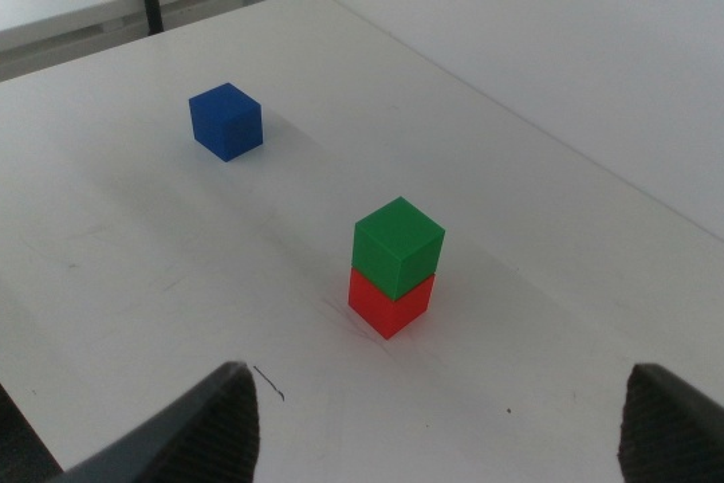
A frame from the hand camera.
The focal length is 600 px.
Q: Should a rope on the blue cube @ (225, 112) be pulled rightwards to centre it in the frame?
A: Yes.
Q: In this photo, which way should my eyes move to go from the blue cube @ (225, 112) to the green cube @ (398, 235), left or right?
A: Right.
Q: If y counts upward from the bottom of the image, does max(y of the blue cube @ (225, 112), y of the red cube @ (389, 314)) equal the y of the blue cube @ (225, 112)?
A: Yes.
